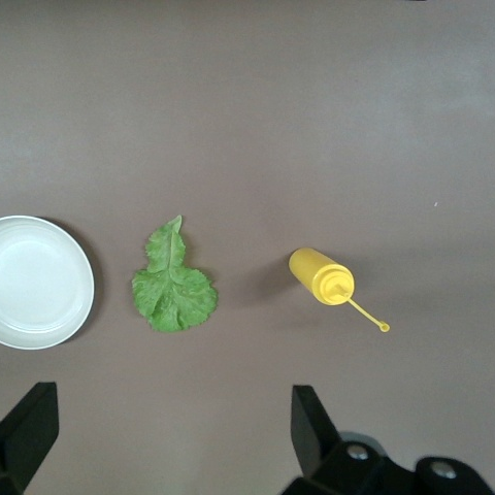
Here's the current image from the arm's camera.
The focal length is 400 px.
Which is horizontally closer to the image's left edge, the green lettuce leaf or the yellow squeeze bottle at pixel x=327, y=278?
The green lettuce leaf.
If only the yellow squeeze bottle at pixel x=327, y=278 can be moved, which way, left or right, should it go in the camera image to line up with the gripper?
Left.
